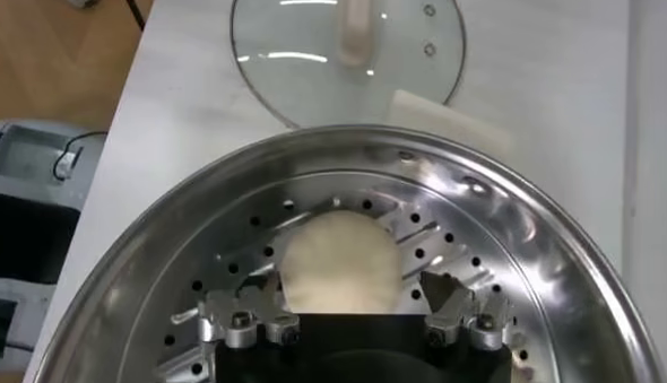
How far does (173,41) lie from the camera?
0.43 meters

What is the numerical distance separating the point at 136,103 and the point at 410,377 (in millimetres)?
406

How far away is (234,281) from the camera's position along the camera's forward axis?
9.59 inches

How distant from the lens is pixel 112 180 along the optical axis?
38.9 cm

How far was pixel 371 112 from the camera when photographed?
1.410ft

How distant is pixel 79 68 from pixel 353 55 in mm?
1169

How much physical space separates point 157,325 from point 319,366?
13.4cm

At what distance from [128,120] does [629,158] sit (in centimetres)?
59.2

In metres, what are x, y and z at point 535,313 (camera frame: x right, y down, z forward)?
(0.127, 0.077, 0.232)

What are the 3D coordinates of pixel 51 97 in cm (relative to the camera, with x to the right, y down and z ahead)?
(-88.9, -29.5, 115.5)

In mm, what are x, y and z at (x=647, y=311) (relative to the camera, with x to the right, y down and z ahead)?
(338, 129, 396)

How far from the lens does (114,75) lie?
3.899ft

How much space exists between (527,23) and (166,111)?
45.9 centimetres

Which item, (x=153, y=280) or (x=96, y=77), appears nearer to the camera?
(x=153, y=280)

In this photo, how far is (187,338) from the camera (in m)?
0.23

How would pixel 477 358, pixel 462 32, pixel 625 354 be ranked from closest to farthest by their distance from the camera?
pixel 477 358 → pixel 625 354 → pixel 462 32

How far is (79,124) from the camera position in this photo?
1.15m

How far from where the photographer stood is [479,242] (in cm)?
24.7

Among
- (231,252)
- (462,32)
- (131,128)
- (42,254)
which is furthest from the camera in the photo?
(42,254)

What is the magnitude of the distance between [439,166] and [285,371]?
14.7 centimetres

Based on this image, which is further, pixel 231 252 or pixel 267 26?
pixel 267 26

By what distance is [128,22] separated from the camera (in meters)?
1.23

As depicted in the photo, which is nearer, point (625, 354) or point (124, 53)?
point (625, 354)
